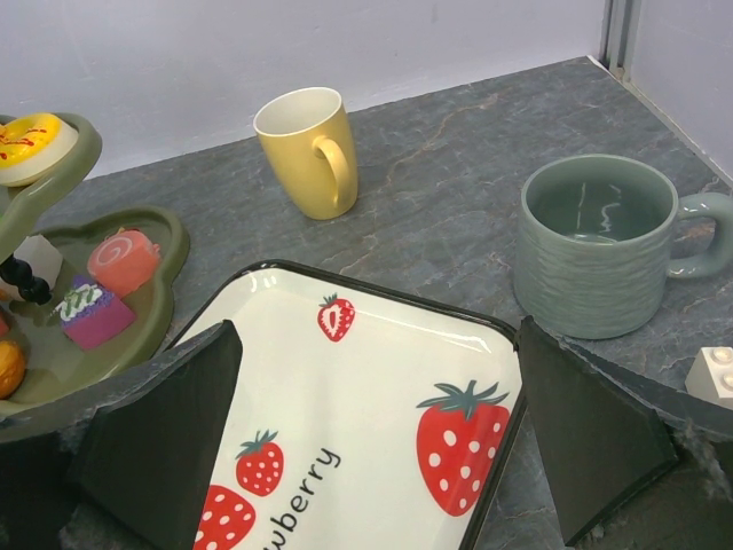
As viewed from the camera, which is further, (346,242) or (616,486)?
(346,242)

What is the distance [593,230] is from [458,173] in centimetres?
17.1

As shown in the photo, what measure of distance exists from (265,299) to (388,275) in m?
0.106

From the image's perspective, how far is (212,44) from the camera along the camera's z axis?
0.583 metres

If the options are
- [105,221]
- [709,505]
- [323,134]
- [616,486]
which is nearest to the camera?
[709,505]

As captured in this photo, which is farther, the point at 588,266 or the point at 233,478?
the point at 233,478

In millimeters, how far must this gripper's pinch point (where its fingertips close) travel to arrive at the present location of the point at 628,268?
198

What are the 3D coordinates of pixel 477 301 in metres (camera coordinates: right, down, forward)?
(0.084, 0.020, 0.371)

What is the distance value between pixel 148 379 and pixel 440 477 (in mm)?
228

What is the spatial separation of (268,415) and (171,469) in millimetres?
249

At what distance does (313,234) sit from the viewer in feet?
1.548

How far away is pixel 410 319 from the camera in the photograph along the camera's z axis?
36.8cm

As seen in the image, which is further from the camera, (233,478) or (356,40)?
(356,40)

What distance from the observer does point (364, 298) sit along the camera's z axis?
0.390 metres

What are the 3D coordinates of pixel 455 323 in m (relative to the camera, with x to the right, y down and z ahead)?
(0.064, 0.035, 0.352)

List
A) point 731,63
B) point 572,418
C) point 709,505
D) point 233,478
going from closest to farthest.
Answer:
point 709,505 < point 572,418 < point 233,478 < point 731,63

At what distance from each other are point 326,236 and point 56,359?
25.3 centimetres

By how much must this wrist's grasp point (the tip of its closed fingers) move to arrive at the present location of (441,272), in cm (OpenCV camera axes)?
(5.8, -2.0, 25.1)

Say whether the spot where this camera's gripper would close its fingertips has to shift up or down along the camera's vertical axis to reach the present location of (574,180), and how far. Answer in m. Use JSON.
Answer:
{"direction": "up", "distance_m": 0.082}

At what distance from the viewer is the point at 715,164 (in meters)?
0.476

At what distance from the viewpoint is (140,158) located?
0.675 metres

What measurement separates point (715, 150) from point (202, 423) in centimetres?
55.2

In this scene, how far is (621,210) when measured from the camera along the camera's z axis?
1.067 ft

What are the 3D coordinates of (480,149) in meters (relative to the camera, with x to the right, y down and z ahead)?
(0.117, -0.129, 0.504)

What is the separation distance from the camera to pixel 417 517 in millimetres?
274

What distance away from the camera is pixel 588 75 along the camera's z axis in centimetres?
55.7

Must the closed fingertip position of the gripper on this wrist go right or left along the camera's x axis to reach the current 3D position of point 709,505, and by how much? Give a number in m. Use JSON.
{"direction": "right", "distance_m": 0.041}
